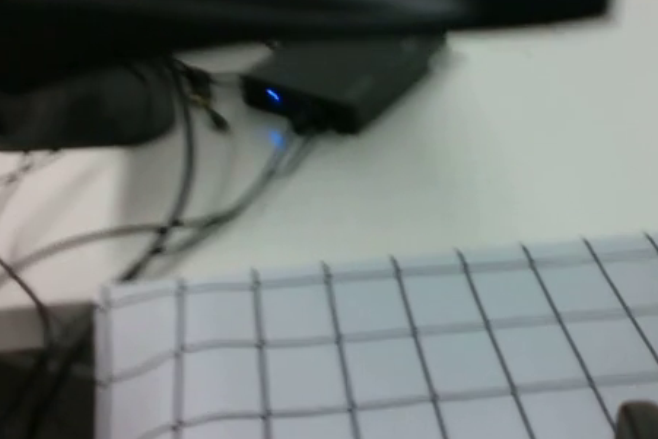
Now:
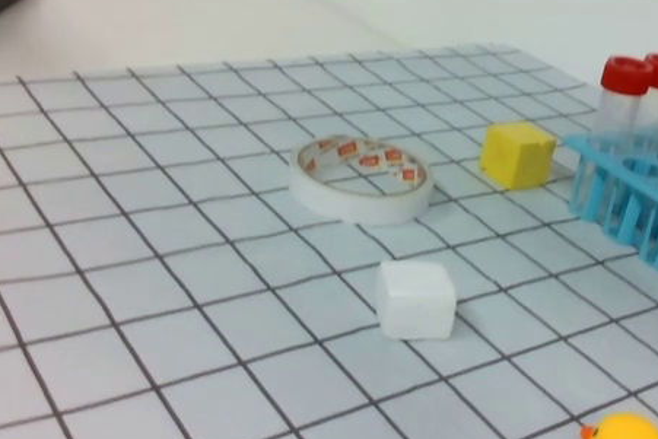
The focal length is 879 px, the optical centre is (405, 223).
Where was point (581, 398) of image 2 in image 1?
out of view
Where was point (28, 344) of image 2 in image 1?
out of view
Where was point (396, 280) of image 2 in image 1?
out of view
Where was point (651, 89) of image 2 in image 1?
out of view
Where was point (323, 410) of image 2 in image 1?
out of view
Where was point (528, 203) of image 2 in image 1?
out of view
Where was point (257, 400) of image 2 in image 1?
out of view
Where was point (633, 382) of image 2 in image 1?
out of view
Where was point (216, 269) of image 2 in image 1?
out of view
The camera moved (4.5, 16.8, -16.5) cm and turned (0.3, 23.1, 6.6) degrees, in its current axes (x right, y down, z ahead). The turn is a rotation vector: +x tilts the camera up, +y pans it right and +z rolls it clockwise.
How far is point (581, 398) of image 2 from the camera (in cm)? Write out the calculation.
In image 1: out of view, so can't triangulate
Estimated depth ≈ 40.7 cm
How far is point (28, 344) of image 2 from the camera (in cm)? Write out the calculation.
In image 1: out of view, so can't triangulate
Estimated depth ≈ 38.6 cm
